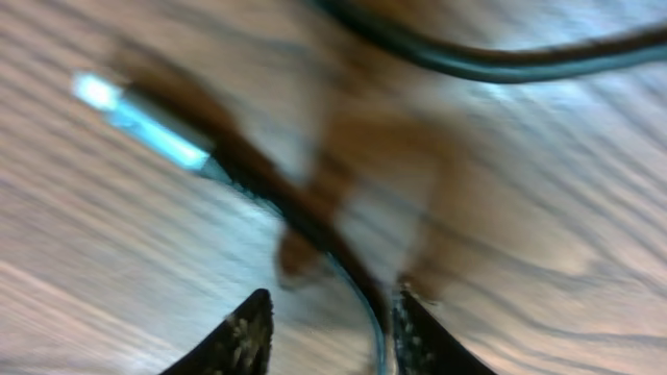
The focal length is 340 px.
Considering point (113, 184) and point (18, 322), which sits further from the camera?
point (18, 322)

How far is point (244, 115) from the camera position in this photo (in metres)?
0.076

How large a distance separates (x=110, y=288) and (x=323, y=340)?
3.02 inches

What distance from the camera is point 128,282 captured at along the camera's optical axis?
0.377ft

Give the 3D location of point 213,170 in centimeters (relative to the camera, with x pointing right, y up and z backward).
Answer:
(-2.9, 0.4, -8.2)

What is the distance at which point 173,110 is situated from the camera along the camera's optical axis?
7.8 centimetres

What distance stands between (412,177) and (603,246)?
48 millimetres

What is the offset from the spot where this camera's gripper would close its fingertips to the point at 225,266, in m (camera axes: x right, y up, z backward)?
(-0.032, 0.010, -0.007)

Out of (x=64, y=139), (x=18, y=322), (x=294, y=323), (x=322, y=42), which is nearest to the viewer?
(x=322, y=42)

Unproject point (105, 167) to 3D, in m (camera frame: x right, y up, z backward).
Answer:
(-0.062, 0.006, -0.091)

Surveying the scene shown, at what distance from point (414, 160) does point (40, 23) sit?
0.087m

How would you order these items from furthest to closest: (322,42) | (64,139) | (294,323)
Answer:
1. (294,323)
2. (64,139)
3. (322,42)

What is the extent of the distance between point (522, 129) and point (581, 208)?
24mm

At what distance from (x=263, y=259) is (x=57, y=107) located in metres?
0.065

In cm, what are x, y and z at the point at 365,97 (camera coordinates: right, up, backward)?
(0.6, 1.9, -6.9)

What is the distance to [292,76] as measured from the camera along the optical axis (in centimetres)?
7.0

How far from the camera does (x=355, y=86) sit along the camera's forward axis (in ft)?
0.226

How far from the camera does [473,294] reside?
9.2cm

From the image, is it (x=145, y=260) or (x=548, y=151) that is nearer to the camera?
(x=548, y=151)

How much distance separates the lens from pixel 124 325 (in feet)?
0.422

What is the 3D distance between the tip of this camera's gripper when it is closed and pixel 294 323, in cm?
2.3

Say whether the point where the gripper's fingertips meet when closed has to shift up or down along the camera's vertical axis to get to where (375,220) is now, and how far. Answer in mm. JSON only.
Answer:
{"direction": "up", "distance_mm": 26}

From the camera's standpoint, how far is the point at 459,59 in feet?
0.206

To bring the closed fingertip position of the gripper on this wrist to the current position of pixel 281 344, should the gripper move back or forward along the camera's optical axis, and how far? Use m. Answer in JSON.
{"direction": "forward", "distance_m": 0.023}

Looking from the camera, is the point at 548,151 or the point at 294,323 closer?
the point at 548,151

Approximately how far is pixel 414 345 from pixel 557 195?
1.76 inches

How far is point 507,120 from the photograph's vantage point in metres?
0.067
